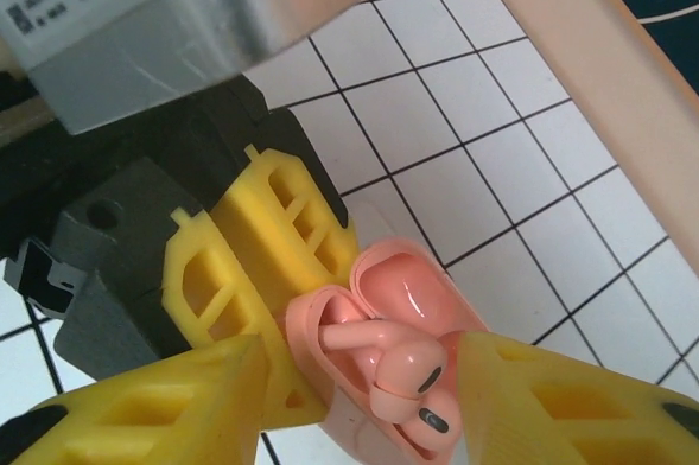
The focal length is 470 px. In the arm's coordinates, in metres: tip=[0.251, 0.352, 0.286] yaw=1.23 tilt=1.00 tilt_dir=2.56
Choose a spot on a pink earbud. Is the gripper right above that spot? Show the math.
Pink earbud: at (407, 399)
Where the gripper would land: (333, 369)
Error right in the picture ~ 0.015 m
Error up in the picture ~ -0.007 m
Picture right, in the arm's axes = (cos(yaw), sin(yaw)) = (cos(1.23), sin(1.23)) = (0.334, 0.942)
Picture up, in the arm's axes = (-sin(yaw), cos(yaw)) = (-0.942, 0.334)
Move = error right * picture right + error up * picture up = 0.015 * (0.334, 0.942) + (-0.007) * (-0.942, 0.334) = (0.012, 0.012) m
Goal = tip + move = (0.251, 0.352) + (0.012, 0.012) = (0.263, 0.364) m
Length of the move = sqrt(0.012**2 + 0.012**2) = 0.017 m
Lined up (within 0.02 m)? 0.017 < 0.02, so yes
